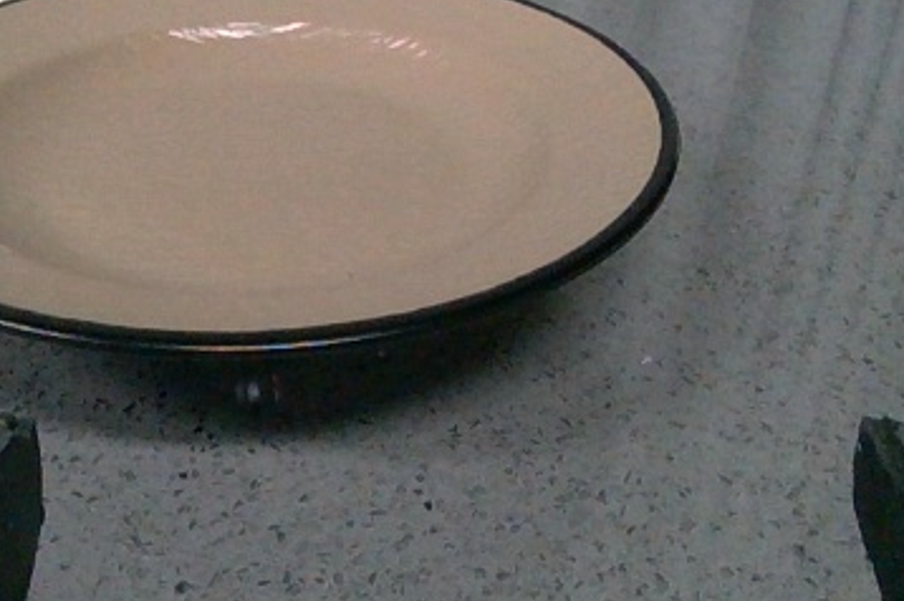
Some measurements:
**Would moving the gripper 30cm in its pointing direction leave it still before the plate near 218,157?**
nope

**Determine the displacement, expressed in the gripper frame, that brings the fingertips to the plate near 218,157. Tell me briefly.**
Move the gripper 4.7cm left, 6.7cm down and 20.0cm forward.

